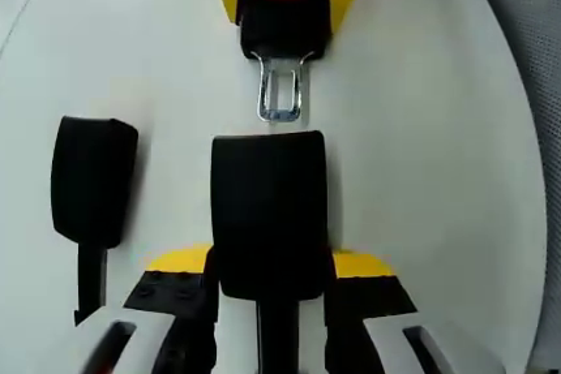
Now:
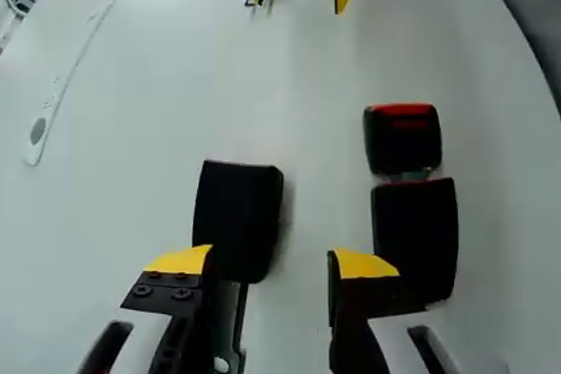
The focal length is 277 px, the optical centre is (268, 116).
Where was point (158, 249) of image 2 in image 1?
[48, 207]
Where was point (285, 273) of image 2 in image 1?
[144, 236]
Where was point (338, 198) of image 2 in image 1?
[200, 153]
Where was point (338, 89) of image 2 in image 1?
[217, 30]
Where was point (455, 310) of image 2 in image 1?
hidden
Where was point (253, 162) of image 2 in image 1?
[123, 113]
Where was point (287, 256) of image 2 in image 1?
[146, 217]
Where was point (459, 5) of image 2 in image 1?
out of view
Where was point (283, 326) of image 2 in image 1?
hidden
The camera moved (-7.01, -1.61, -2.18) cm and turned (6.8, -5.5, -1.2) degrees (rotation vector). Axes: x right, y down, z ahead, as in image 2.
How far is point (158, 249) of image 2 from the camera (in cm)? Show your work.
Match in image 1: (48, 207)
Lens distortion: too large to triangulate
Depth by eye ~ 17.8 cm
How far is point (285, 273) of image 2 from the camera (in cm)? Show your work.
Match in image 1: (144, 236)
Lens distortion: too large to triangulate
Depth by eye ~ 15.6 cm
